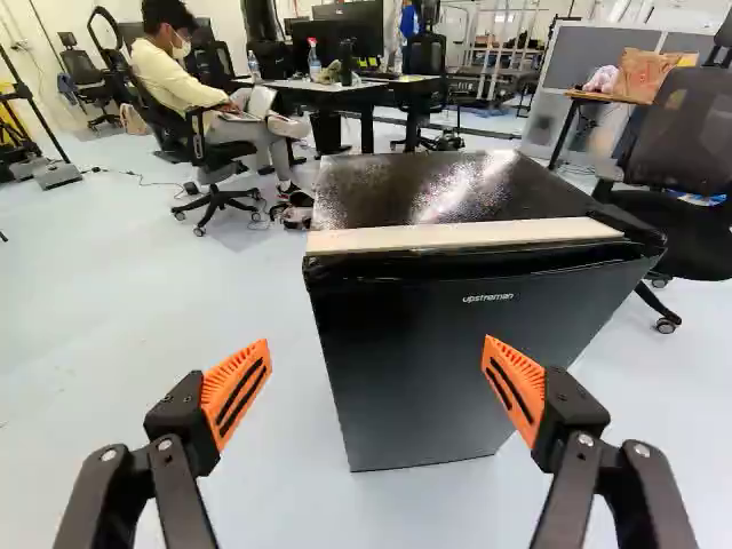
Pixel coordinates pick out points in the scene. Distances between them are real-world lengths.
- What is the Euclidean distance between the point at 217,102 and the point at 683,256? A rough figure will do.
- 207cm
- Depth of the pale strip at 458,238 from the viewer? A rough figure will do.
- 36cm
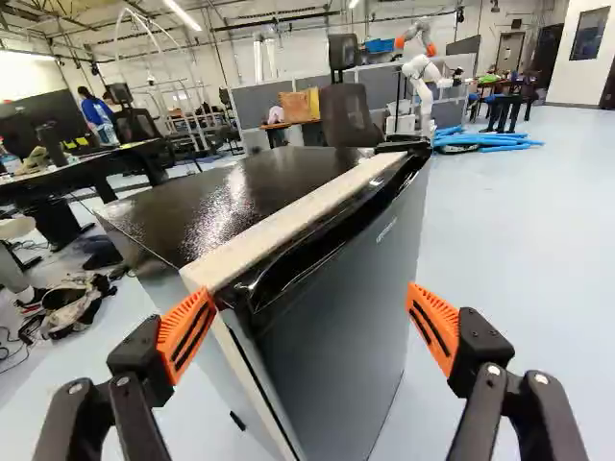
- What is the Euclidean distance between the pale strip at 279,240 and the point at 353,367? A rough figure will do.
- 29cm
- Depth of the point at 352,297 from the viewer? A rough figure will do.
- 31cm
